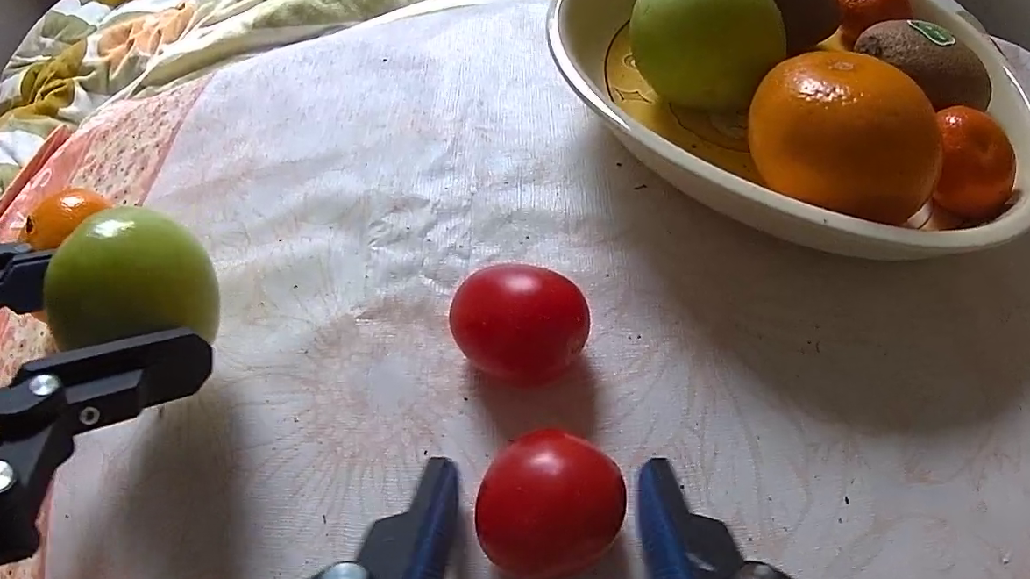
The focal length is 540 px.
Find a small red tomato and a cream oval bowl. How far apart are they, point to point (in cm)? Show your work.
Small red tomato: at (550, 503), depth ≈ 10.1 cm
Cream oval bowl: at (806, 225), depth ≈ 11.7 cm
Difference in the image plane ≈ 8.5 cm
Depth difference = 11.7 - 10.1 = 1.6 cm
Distance = √(difference in the image plane² + depth difference²) = √(8.5² + 1.6²) = 8.6 cm
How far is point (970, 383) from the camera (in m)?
0.123
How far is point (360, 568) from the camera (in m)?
0.077
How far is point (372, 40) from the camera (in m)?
0.233
